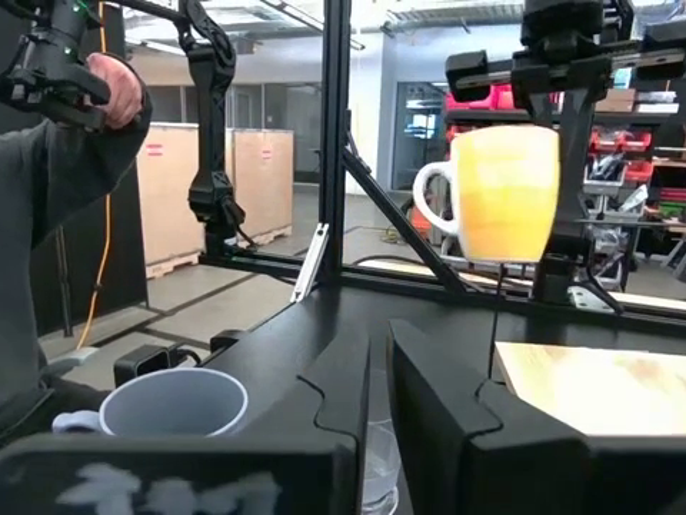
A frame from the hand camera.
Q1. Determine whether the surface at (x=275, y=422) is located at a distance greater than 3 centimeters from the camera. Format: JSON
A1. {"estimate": true}

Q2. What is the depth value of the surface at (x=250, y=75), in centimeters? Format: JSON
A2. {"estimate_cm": 500.6}

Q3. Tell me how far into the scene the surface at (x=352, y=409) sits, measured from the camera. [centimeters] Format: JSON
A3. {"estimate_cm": 6.4}

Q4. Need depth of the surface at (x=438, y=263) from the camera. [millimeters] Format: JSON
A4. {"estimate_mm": 752}

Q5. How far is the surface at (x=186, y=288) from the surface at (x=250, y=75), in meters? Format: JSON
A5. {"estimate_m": 2.742}

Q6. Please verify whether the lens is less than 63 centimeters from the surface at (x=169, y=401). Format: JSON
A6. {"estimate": true}

